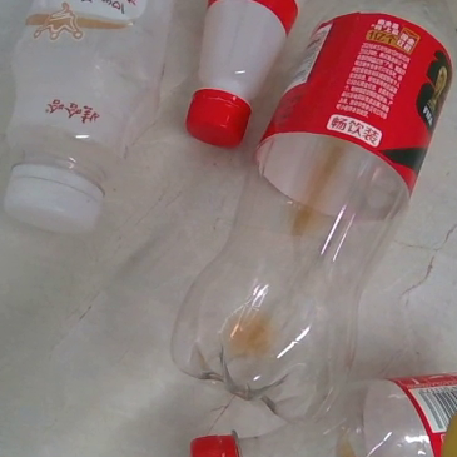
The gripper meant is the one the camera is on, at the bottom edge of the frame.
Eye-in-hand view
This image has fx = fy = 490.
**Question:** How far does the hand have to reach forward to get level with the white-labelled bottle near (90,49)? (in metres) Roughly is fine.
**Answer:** About 0.15 metres along the axis.

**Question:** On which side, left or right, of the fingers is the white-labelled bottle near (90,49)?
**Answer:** Should be left.

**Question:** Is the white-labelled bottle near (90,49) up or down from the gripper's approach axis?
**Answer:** Go up.

